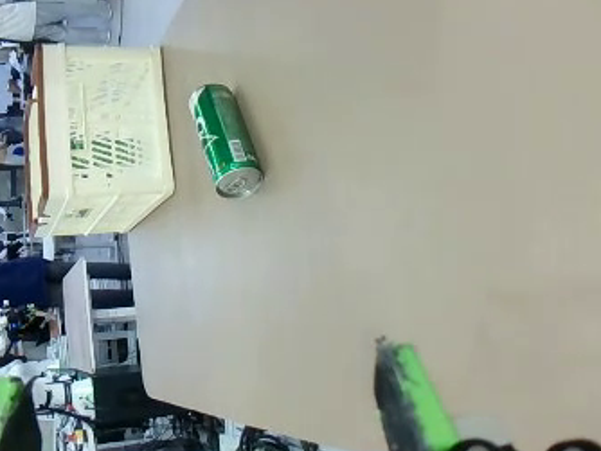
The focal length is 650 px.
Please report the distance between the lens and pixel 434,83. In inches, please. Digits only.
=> 17.3
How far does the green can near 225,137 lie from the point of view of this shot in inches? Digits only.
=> 26.1
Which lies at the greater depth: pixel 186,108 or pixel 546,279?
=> pixel 186,108
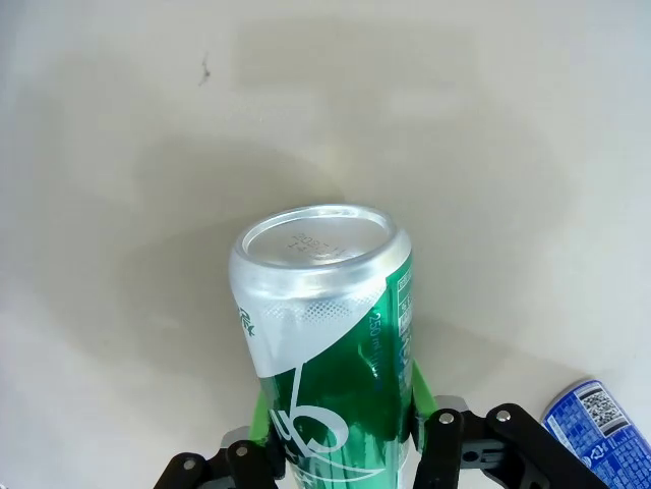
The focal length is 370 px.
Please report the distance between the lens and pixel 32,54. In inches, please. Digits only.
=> 3.4
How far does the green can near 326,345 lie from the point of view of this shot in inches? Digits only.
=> 3.4
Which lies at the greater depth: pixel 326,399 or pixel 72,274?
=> pixel 72,274
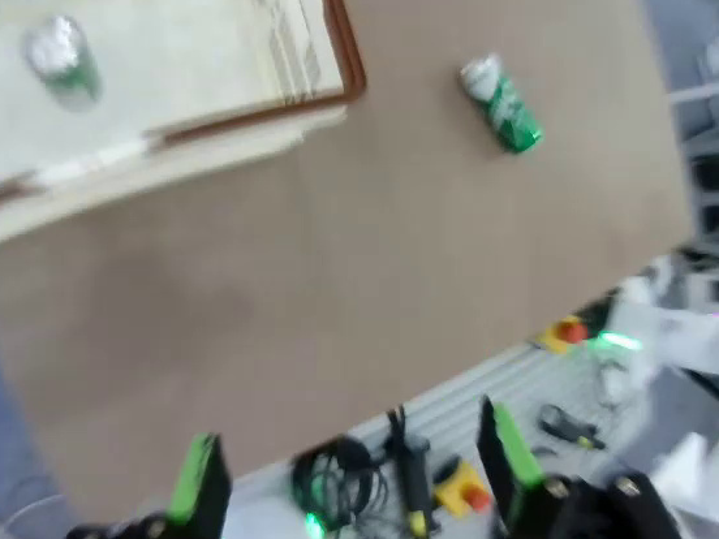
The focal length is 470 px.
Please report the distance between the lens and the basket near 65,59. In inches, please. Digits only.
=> 11.3
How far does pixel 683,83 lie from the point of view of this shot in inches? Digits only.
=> 82.4
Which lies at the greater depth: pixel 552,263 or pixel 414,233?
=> pixel 552,263
